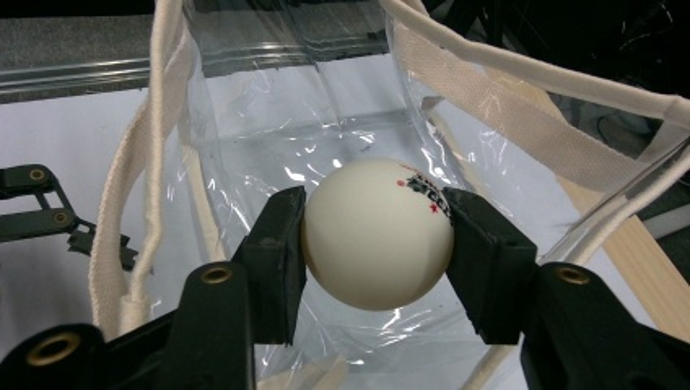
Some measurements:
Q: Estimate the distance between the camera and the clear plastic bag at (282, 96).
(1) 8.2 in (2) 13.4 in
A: 2
